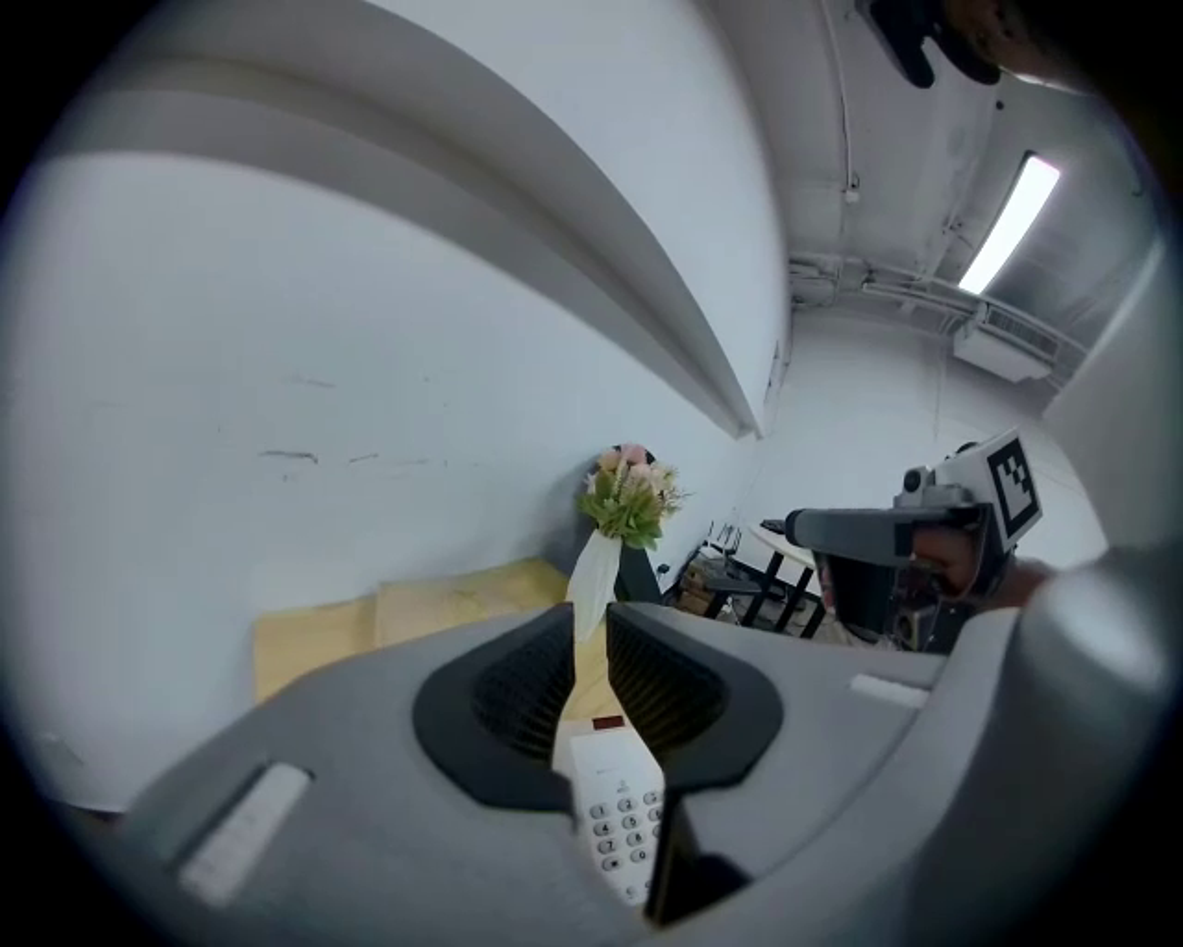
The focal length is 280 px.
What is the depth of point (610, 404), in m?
0.784
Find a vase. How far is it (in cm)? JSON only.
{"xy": [594, 578], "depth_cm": 42.7}
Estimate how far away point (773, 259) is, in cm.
141.6
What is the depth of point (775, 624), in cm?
200.4
